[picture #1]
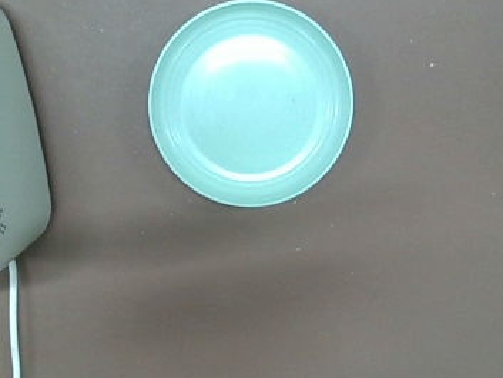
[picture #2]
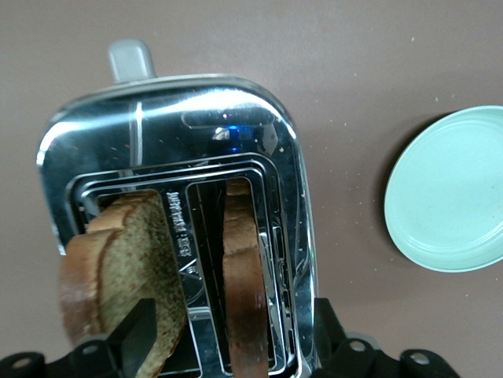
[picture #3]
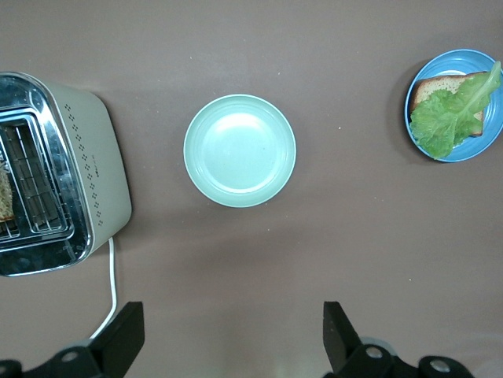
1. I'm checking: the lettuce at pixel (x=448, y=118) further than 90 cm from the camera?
No
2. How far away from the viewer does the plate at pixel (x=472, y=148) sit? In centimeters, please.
56.9 cm
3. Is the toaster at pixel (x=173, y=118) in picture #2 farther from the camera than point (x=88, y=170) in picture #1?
No
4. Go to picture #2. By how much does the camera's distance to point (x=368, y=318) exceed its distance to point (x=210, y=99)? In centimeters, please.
26.5 cm
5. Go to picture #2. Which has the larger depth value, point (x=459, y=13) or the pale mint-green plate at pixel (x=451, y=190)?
The pale mint-green plate at pixel (x=451, y=190)
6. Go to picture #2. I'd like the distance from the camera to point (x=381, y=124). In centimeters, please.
34.1 cm
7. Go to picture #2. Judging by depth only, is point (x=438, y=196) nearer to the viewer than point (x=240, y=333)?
No
